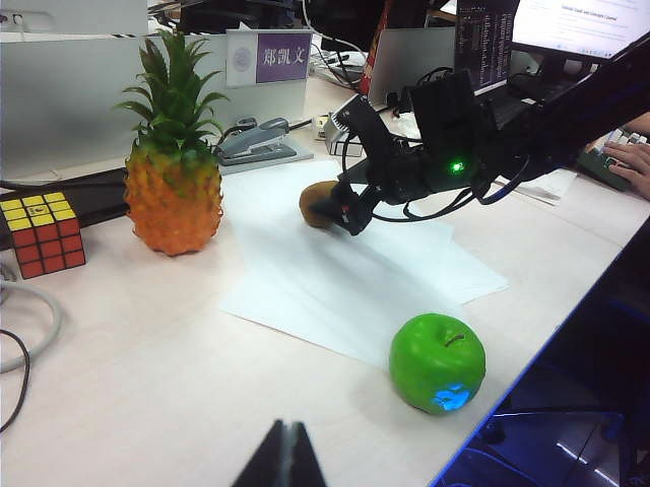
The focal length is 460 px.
Operator: What is the forward (approach-axis) distance from the jaw tips to the green apple? A rough figure will do.
Robot: about 206 mm
Operator: In which lateral direction, left or right, does the pineapple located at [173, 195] sit relative to the gripper?
Robot: left
Operator: State the lateral offset of the green apple with respect to the gripper tips. A rough figure will do.
Robot: right: 88 mm
Operator: How far forward along the gripper's pointing direction does the pineapple sit relative to the gripper's fingertips? A rough figure will do.
Robot: about 365 mm
